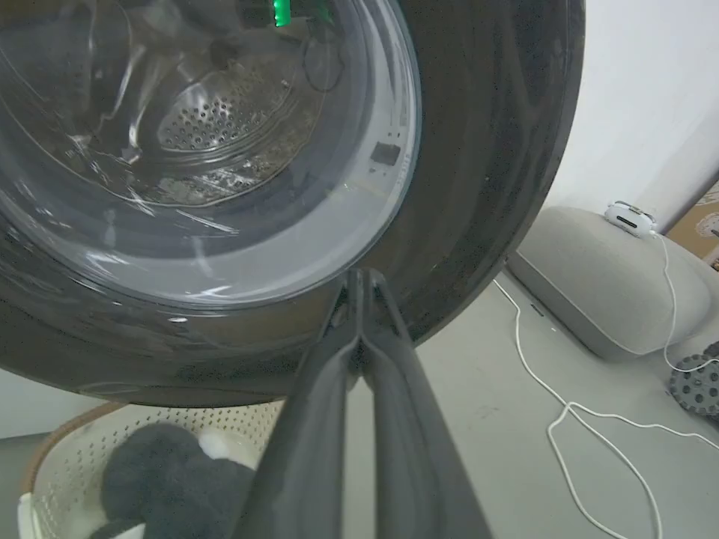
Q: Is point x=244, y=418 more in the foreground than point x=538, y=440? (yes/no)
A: Yes
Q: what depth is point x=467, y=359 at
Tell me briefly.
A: From the lens, point x=467, y=359 is about 101.8 centimetres away.
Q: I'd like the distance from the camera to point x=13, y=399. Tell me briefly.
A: In camera coordinates, point x=13, y=399 has a depth of 40.9 centimetres.
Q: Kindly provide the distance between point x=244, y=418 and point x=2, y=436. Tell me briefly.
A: The straight-line distance between point x=244, y=418 and point x=2, y=436 is 29.5 centimetres.
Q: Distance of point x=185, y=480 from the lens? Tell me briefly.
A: Measured from the camera, point x=185, y=480 is 41.1 centimetres away.
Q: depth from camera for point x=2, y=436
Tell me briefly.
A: In camera coordinates, point x=2, y=436 has a depth of 44.8 centimetres.
